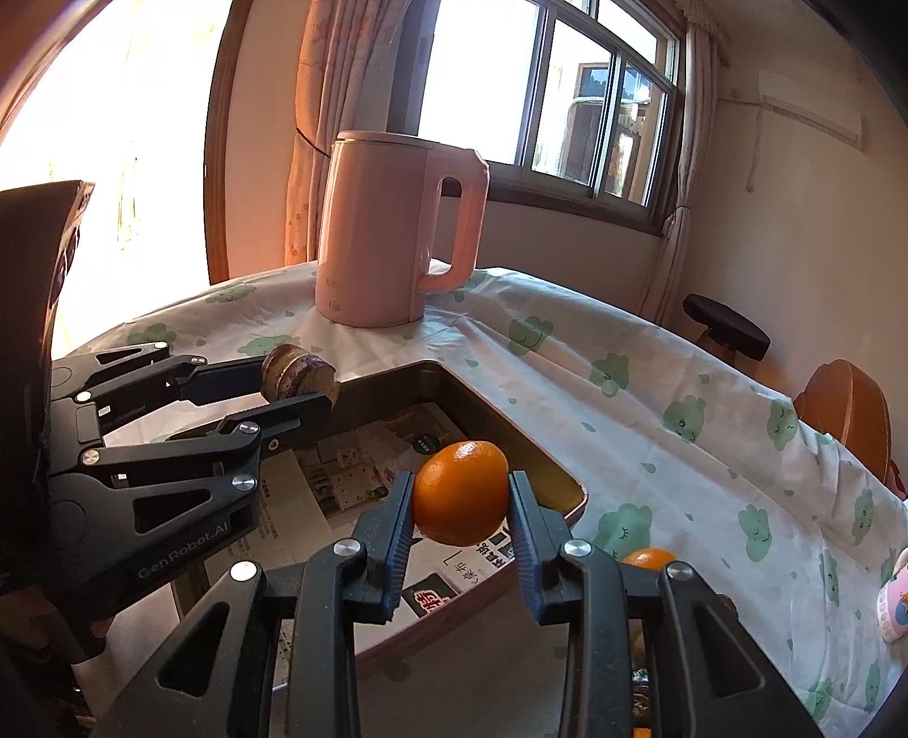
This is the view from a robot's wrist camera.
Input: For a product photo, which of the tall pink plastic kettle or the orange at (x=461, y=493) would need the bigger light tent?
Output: the tall pink plastic kettle
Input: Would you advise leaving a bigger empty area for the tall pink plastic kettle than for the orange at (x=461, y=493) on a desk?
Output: yes
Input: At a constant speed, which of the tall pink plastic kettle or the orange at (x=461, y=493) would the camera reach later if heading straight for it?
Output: the tall pink plastic kettle
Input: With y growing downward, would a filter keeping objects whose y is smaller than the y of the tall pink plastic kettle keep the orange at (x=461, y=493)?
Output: no
